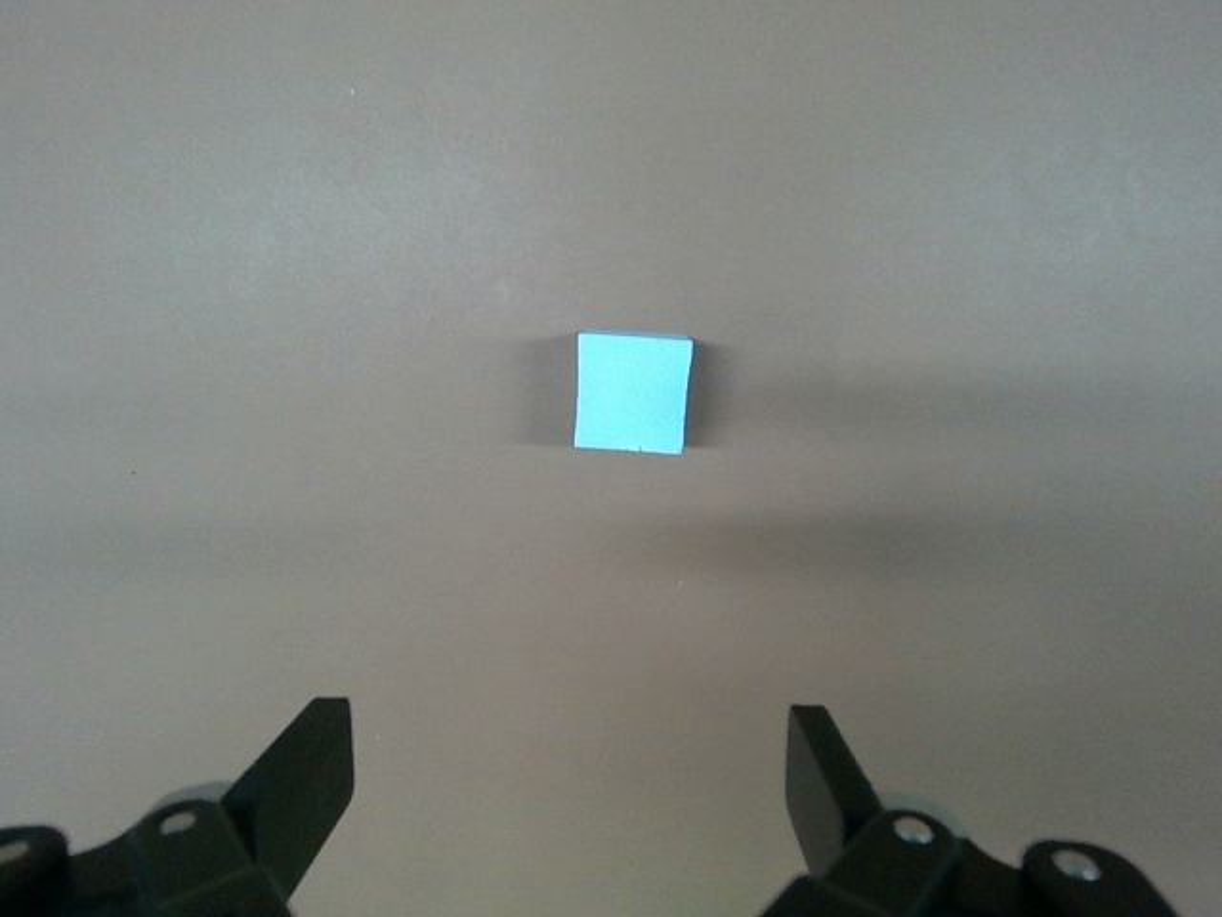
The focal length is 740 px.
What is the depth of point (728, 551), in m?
0.468
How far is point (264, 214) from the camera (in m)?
0.432
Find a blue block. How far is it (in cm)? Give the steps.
Position in the image: (634, 377)
Edge pixels: (628, 449), (637, 335)
Span in the image = sqrt((637 - 628)^2 + (449 - 335)^2) = 114 px
True span ≈ 6.0 cm
Depth = focal length * true span / span in the image = 740 * 6.0 / 114 = 38.9 cm
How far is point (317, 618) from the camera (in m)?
0.485
